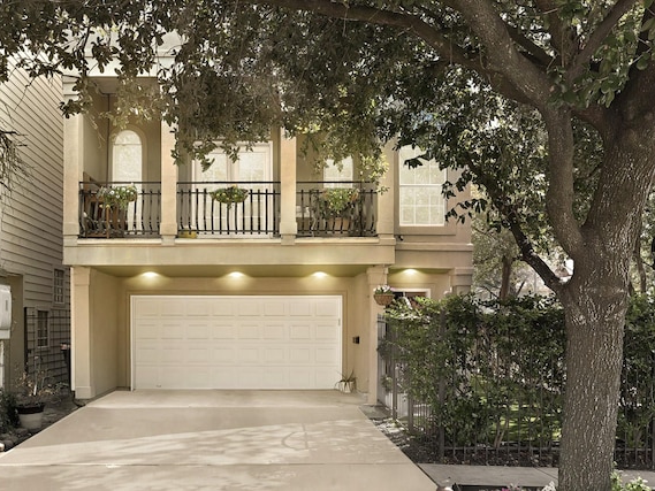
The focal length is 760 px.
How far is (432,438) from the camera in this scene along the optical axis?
9.29 m

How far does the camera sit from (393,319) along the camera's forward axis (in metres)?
10.9

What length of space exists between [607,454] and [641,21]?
3635 mm

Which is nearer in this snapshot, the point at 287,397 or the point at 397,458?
the point at 397,458

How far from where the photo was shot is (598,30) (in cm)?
536

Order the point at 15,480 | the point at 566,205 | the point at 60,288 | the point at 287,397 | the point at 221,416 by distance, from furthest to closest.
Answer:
the point at 60,288 → the point at 287,397 → the point at 221,416 → the point at 15,480 → the point at 566,205

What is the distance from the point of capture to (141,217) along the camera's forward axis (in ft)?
48.7

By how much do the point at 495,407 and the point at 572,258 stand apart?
3.23 metres

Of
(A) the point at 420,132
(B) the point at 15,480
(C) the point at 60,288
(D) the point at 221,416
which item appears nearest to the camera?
(B) the point at 15,480

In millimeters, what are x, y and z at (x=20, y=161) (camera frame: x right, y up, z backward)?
(-4283, 1171, -10571)

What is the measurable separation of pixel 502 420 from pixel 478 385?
1.73ft

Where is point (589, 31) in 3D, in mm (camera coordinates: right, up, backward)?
(2030, 1656, -5925)

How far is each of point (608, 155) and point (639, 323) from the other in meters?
3.31

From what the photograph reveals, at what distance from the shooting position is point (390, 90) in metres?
9.20

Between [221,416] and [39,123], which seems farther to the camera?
[39,123]

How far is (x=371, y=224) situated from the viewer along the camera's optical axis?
14.4 m

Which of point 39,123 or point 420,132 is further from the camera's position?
point 39,123

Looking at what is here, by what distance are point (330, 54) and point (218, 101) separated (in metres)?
1.30

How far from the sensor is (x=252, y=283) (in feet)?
51.7

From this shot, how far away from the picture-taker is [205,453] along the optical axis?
29.7ft

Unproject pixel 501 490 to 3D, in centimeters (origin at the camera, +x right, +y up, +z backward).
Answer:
(160, -225, -703)

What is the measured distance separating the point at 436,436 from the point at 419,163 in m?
3.22

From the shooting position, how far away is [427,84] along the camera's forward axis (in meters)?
8.91
